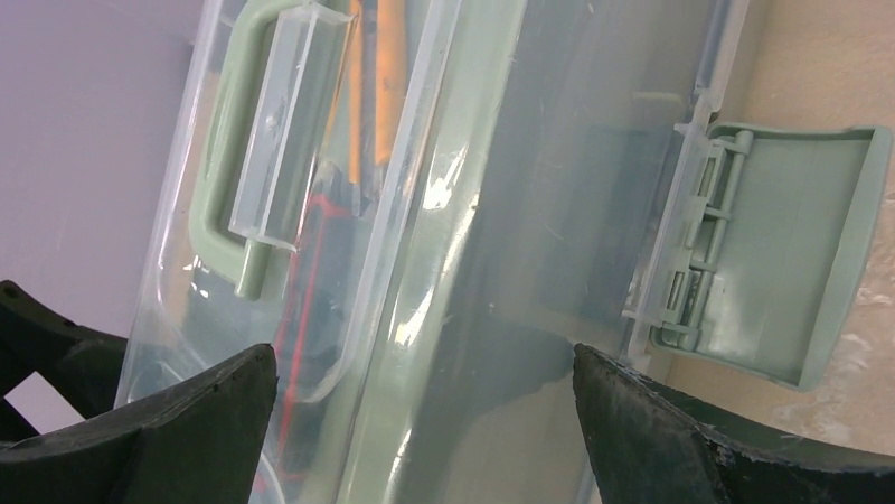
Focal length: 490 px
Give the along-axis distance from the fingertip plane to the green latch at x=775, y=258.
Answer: About 3.9 centimeters
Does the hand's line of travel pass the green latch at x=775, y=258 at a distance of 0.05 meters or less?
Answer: No
